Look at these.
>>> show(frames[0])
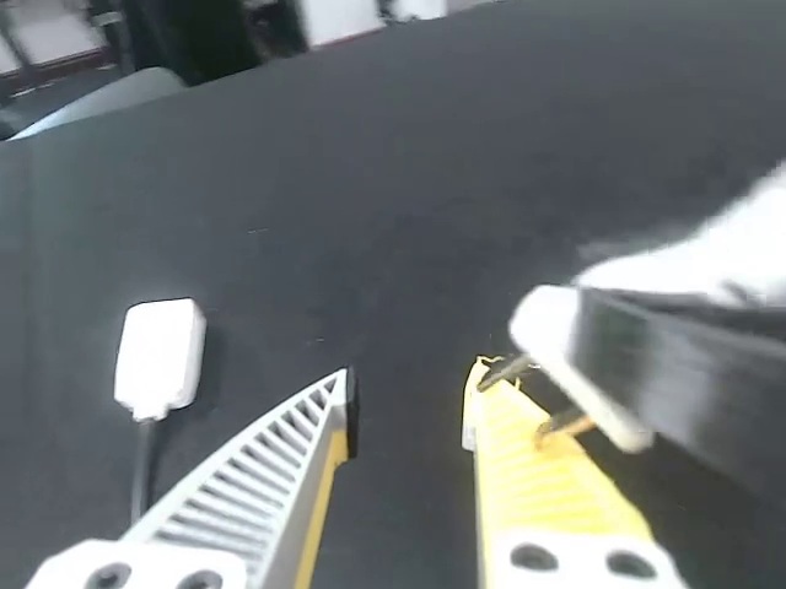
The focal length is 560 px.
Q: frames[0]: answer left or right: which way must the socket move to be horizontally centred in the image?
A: right
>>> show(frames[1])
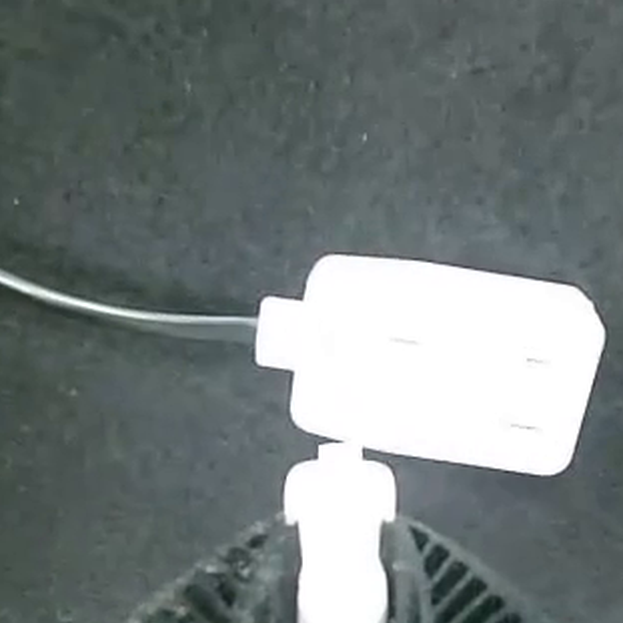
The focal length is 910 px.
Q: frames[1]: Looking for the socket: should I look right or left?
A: right
